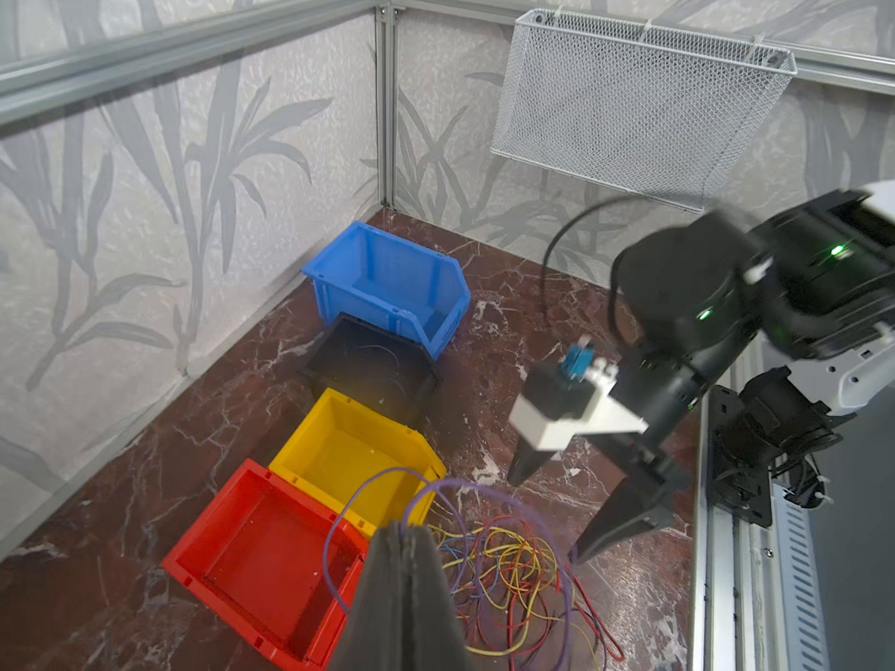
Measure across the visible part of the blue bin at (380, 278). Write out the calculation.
Physical size ≈ 26.1 cm
Opposite edges: (311, 261), (461, 319)
Size in the image = sqrt((461 - 311)^2 + (319 - 261)^2) = 161 px
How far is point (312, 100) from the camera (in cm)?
66.0
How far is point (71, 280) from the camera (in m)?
0.43
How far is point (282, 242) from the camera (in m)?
0.72
